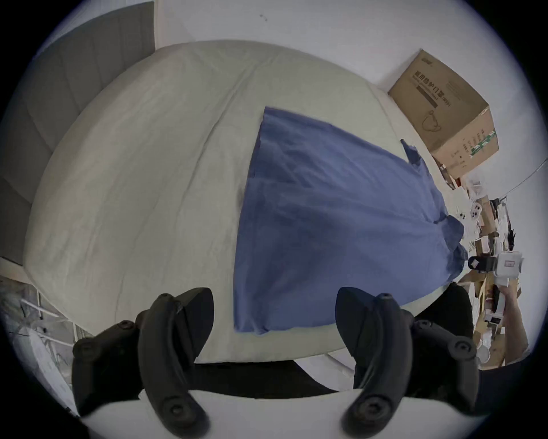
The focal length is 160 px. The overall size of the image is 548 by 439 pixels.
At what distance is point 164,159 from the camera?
18.8 centimetres

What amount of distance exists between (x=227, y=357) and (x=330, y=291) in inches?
5.88

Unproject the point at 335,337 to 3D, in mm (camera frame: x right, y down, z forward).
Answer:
(80, 153, 167)

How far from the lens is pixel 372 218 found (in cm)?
23.7

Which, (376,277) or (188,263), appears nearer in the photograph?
(188,263)

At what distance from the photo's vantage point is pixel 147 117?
0.670 ft

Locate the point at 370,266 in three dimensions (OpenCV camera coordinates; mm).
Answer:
(146, 71, 215)

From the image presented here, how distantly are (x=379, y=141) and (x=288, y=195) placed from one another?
0.335m

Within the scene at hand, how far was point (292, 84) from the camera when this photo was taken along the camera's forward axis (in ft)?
1.102

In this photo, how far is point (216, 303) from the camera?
0.153 meters

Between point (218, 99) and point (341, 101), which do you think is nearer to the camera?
point (218, 99)

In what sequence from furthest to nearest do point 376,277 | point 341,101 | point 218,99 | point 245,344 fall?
point 341,101 → point 218,99 → point 376,277 → point 245,344

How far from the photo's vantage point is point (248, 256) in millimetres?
177

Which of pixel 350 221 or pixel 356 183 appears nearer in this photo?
pixel 350 221

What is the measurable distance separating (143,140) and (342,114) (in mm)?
436

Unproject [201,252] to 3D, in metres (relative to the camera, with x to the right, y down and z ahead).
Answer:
(-0.081, 0.035, 0.166)

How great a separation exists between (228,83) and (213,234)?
350mm

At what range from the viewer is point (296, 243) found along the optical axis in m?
0.195

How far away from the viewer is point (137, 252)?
145mm

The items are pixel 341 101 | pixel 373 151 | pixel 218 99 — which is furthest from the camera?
pixel 341 101

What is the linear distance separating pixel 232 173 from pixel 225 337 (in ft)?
0.654

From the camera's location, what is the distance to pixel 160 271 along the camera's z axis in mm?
147

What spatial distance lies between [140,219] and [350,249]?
0.282m
